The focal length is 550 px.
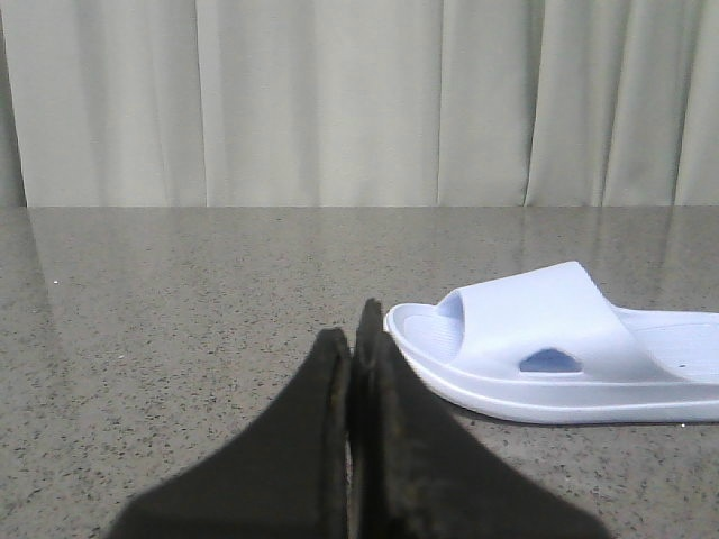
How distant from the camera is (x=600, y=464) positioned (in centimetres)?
25.6

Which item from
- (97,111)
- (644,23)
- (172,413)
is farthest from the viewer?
(97,111)

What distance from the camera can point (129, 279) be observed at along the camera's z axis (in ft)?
1.630

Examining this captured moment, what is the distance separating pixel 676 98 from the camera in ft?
2.330

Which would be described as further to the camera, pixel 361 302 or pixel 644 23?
pixel 644 23

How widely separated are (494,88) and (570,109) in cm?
9.9

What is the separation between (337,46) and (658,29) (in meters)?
0.393

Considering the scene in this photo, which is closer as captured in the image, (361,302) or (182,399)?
(182,399)

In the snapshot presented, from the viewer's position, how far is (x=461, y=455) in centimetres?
7.4

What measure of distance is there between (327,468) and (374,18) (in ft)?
2.227

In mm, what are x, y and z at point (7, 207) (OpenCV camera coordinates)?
(-494, -52, 776)

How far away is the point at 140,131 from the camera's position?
729 millimetres

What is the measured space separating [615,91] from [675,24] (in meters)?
0.104

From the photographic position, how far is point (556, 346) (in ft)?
0.936

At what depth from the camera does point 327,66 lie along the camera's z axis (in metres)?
0.696

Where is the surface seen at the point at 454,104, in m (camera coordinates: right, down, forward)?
(0.119, -0.177, 0.702)

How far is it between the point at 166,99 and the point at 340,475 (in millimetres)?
715

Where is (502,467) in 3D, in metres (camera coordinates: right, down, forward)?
(0.018, 0.029, 0.071)

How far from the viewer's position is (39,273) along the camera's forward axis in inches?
20.36

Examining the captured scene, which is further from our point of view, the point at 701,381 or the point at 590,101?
the point at 590,101

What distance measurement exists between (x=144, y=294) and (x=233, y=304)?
82mm

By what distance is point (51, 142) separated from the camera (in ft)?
2.412

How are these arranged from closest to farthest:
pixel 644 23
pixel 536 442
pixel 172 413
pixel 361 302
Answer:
pixel 536 442 → pixel 172 413 → pixel 361 302 → pixel 644 23
